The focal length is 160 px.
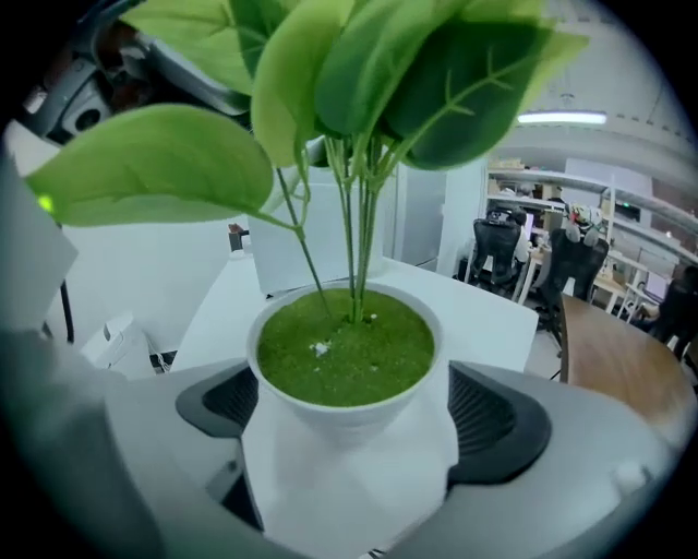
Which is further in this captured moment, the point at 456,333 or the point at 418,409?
the point at 456,333

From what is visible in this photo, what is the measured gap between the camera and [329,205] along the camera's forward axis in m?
0.30

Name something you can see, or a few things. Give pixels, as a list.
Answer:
- white pot [347, 418]

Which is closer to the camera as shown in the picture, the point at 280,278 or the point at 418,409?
the point at 418,409

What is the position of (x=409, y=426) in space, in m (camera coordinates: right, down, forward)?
(0.051, 0.126, 0.109)

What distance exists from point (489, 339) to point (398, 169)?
0.67m

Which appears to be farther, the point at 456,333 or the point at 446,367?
the point at 456,333

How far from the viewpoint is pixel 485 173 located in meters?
1.86

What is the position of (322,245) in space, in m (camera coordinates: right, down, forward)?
(-0.056, -0.069, 0.323)

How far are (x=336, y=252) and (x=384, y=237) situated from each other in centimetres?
44.9

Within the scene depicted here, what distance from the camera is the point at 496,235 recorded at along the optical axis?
1.29m

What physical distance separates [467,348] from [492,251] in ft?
5.95

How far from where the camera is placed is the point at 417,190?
0.66m

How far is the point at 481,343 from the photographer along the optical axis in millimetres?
189

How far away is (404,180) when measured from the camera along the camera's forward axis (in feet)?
1.94

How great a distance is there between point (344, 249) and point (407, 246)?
18.46 inches

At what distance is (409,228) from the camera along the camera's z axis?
69.4cm

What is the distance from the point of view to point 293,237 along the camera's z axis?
0.29 metres
